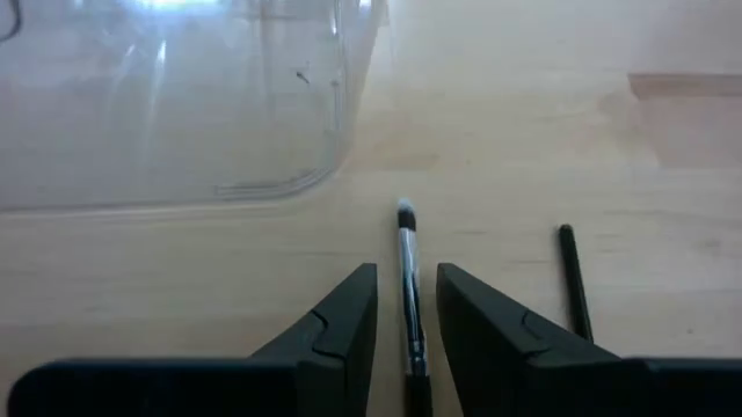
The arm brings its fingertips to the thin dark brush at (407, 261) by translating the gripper 0.001 m left, 0.005 m up and 0.001 m forward.
